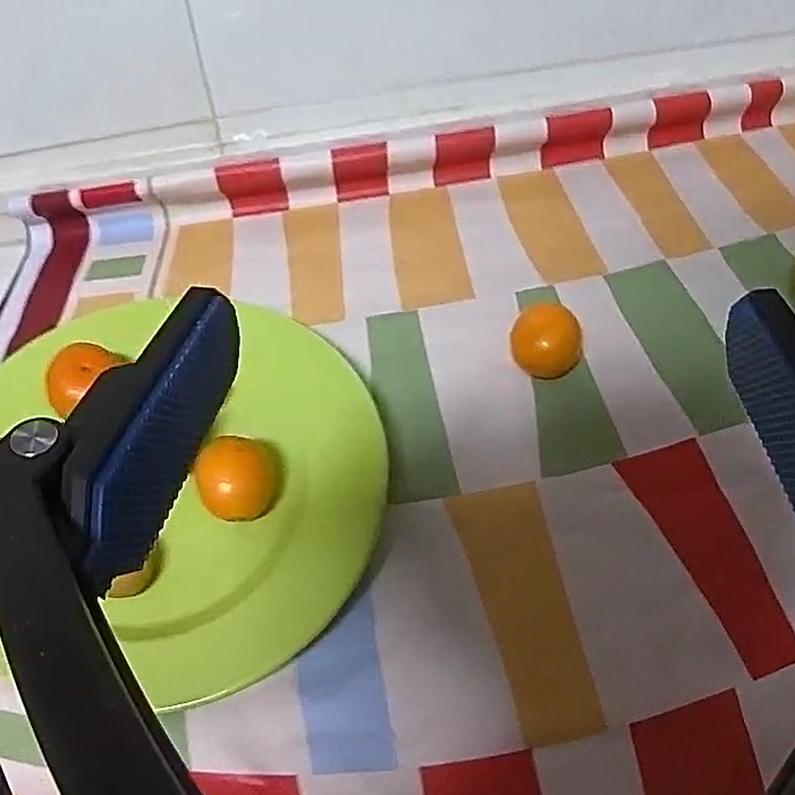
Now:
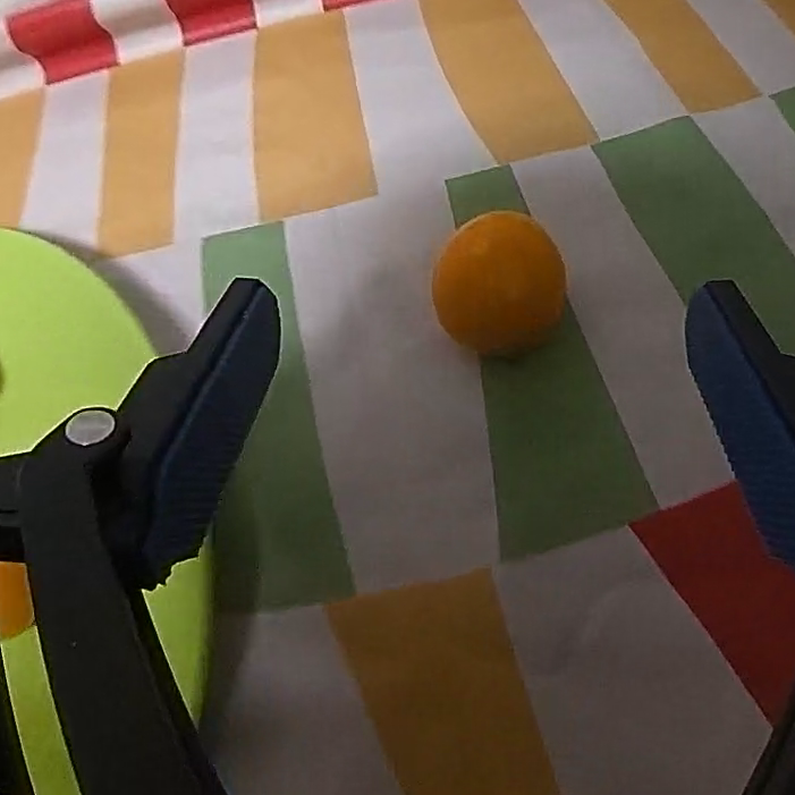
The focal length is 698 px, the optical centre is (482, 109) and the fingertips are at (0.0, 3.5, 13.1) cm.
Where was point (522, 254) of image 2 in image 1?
[560, 325]
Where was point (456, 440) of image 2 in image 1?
[518, 419]
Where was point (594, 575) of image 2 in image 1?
[593, 487]
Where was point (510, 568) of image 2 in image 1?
[546, 481]
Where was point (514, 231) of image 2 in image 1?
[556, 313]
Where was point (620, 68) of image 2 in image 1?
[624, 229]
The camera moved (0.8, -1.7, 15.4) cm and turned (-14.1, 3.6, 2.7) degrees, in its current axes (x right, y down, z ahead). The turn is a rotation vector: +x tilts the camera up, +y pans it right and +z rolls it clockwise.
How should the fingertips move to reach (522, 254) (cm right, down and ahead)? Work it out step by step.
Same point in image 1: (560, 325)
Lens distortion: too large to triangulate
Depth ≈ 16.2 cm
Right of the camera = (x - centre x) * depth / focal length = (522 - 482) * 16.2 / 698 = 0.9 cm
Down from the camera = (y - centre y) * depth / focal length = (254 - 109) * 16.2 / 698 = 3.4 cm
Offset = (right, down, depth) - fingertips = (0.9, 3.4, 16.2) - (0.0, 3.5, 13.1) = (0.9, -0.1, 3.1) cm
Between the fingers? no
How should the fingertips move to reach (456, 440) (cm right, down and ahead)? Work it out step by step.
Same point in image 1: (518, 419)
Lens distortion: large, but it mostly cancels out here
Corrected for the turn = (518, 419) rotated by (14.1, -3.6, -2.7) degrees = (483, 229)
Parallax in y = 229 - 440 = -211 px
Pixels from centre = 229 - 109 = 120 px
Depth = (focal length * move down - pixels from centre * move ahead) / parallax = (698 * (-1.7) - 120 * 15.4) / (-211) = (-1186.6 - 1848) / (-211) = -3034.6 / (-211) = 14.4 cm
Right of the camera ≈ -0.6 cm
Down from the camera ≈ 7.4 cm
Offset = (right, down, depth) - fingertips = (-0.6, 7.4, 14.4) - (0.0, 3.5, 13.1) = (-0.6, 3.9, 1.3) cm
Between the fingers? no
